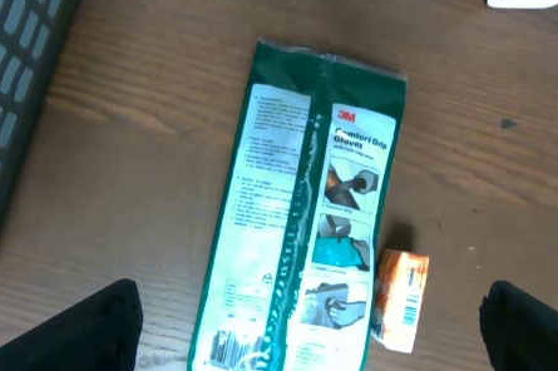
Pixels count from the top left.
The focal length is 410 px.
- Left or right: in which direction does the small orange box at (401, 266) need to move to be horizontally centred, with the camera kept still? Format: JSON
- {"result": "left"}
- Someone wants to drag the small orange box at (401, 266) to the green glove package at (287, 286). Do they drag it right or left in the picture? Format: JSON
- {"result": "left"}
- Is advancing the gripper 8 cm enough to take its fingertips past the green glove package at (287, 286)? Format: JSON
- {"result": false}
